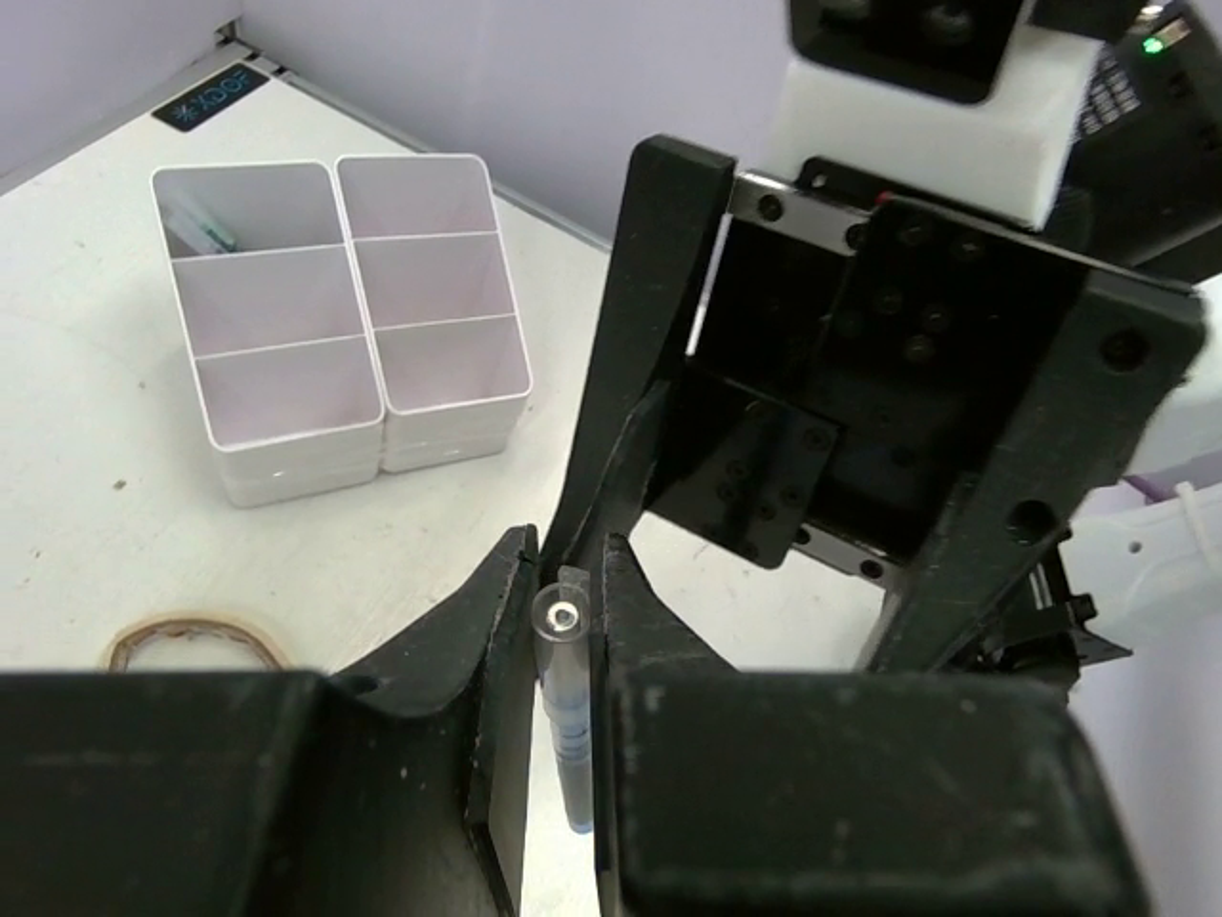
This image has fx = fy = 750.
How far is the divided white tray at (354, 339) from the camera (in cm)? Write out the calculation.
True size ≈ 19.6 cm
Edges: (188, 342), (507, 273)
Size in the image = sqrt((507 - 188)^2 + (342 - 273)^2) = 326 px
Distance = focal length * true size / size in the image = 750 * 19.6 / 326 = 45.1 cm
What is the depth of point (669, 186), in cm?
14.9
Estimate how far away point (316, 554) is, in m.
0.46
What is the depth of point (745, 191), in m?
0.16
